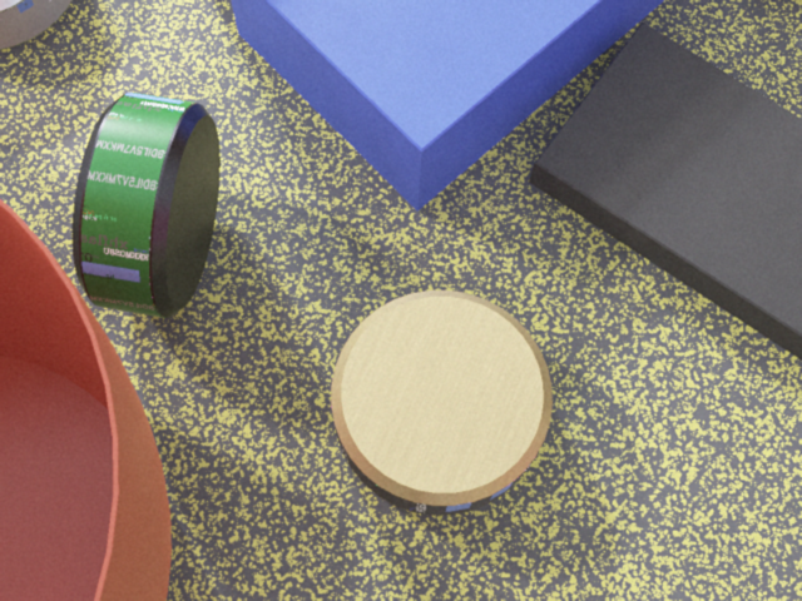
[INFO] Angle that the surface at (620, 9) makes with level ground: 90°
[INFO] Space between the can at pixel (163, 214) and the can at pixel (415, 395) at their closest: 6.6 centimeters
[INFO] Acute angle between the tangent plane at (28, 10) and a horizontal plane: 90°
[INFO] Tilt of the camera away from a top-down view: 19°
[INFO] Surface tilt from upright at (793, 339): 1°
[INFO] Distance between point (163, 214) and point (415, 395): 11.5 centimeters
